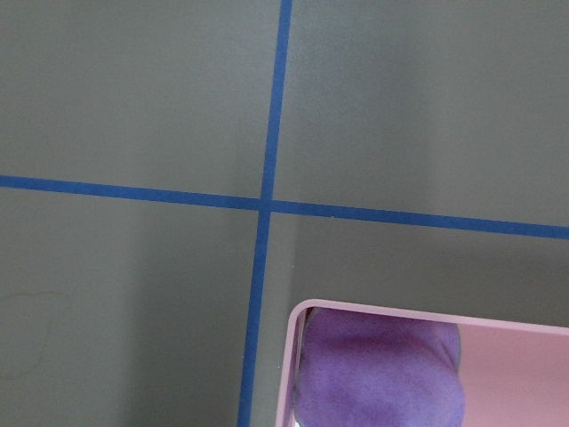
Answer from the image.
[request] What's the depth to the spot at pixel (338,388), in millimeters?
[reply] 269
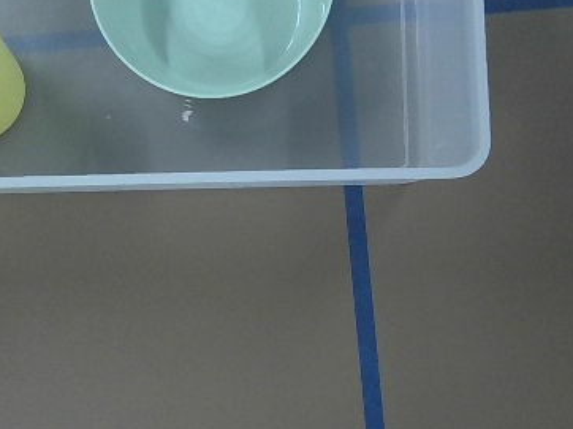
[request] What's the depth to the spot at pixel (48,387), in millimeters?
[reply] 391
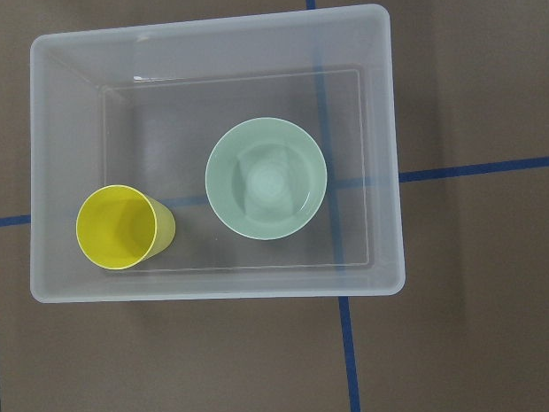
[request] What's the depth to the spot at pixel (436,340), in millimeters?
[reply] 419
